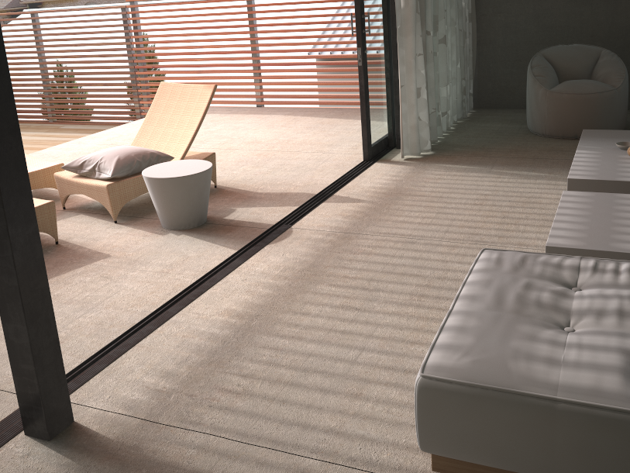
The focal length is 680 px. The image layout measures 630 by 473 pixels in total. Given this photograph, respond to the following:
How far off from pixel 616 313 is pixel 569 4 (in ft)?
18.9

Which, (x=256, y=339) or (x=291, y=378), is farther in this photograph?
(x=256, y=339)

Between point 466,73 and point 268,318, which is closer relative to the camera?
point 268,318

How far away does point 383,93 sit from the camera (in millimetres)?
6231

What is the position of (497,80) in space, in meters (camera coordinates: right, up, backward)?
(2.09, 1.78, -7.66)

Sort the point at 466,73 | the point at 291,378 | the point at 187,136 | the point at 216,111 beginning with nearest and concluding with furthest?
the point at 291,378
the point at 187,136
the point at 466,73
the point at 216,111

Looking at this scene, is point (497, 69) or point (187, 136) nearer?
point (187, 136)

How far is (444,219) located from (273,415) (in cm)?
221

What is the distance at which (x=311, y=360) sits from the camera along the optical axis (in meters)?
2.94

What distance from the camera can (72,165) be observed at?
5108 millimetres

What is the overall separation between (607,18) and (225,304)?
5589mm

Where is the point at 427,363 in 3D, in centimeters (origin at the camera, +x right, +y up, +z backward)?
(35, -39, -215)

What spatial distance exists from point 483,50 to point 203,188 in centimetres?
439

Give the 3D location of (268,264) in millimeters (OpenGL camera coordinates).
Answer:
(-264, -153, -3955)

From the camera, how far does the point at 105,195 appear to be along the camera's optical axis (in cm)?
485

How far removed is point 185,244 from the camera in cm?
441

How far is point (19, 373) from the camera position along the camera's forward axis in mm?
2517

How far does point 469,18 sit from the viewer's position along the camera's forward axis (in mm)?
7382

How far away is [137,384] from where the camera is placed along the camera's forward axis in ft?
9.46

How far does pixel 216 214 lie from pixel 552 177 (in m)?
2.52

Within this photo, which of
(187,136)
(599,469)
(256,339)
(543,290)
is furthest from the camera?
(187,136)

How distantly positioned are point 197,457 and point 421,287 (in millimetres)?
1518

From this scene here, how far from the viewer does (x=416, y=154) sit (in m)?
5.95
